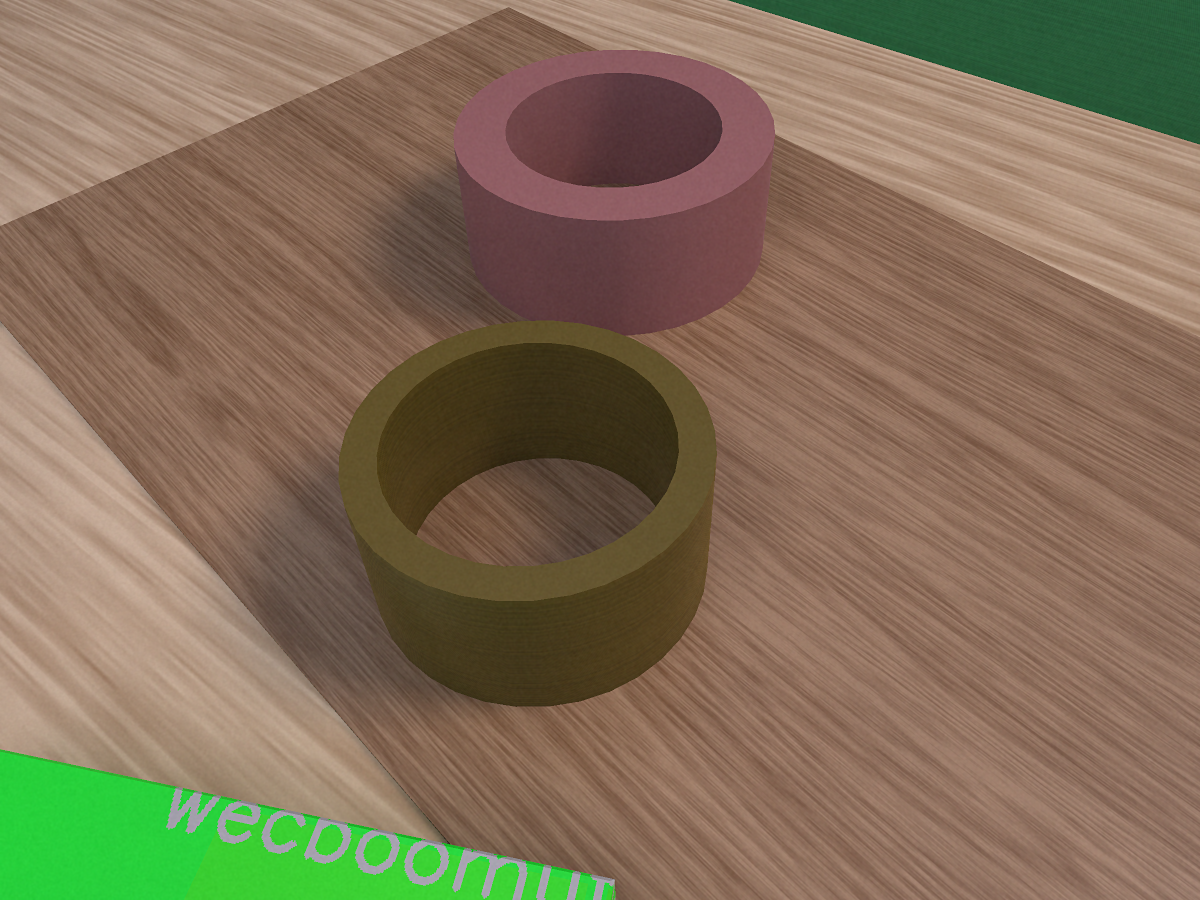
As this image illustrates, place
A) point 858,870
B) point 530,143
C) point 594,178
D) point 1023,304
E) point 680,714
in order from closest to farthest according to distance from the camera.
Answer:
point 858,870, point 680,714, point 1023,304, point 530,143, point 594,178

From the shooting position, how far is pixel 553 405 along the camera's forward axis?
0.992 feet

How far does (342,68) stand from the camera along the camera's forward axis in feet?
1.626

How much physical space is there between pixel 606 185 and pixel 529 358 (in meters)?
0.157

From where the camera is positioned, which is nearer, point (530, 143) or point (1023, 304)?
point (1023, 304)

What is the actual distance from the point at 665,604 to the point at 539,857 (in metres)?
0.065

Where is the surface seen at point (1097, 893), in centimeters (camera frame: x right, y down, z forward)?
(11.0, 9.8, 22.8)

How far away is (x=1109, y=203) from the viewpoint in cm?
40.4

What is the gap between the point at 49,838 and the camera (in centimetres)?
21.2

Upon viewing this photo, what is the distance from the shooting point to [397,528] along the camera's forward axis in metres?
0.242

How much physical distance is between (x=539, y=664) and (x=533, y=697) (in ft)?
0.053

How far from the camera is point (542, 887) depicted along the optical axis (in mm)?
203

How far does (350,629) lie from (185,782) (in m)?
0.054

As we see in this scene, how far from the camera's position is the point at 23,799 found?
8.59 inches

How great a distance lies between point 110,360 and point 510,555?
6.62 inches

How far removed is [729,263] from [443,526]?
0.136 meters

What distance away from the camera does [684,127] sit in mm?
389

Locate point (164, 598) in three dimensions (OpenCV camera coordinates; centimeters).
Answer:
(-12.3, 4.2, 29.0)

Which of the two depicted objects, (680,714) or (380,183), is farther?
(380,183)

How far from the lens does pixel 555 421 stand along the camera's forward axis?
0.307 m

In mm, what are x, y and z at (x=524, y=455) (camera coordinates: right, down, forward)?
(-23, 2, 318)

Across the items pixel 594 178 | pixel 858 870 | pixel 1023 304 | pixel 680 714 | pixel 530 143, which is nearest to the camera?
pixel 858 870
